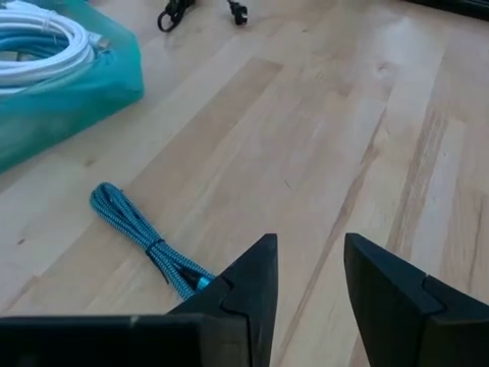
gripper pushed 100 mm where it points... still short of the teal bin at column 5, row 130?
yes
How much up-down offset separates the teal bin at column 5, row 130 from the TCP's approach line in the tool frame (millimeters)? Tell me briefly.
Jog 2 mm up.
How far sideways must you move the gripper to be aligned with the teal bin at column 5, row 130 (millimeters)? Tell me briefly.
About 258 mm to the left.
